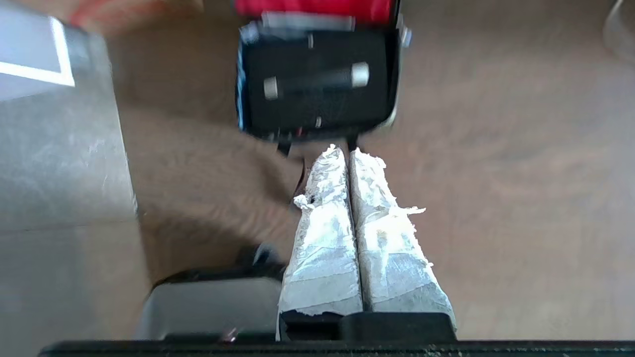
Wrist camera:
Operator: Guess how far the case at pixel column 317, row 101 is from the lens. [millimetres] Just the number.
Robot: 595
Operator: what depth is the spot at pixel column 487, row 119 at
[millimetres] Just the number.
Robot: 663
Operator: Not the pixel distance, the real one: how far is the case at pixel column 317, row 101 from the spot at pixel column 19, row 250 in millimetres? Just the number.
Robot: 1103
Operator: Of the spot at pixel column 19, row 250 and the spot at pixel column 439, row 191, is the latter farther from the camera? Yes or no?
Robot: no
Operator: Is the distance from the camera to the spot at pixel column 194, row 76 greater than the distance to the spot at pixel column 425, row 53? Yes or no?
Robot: yes
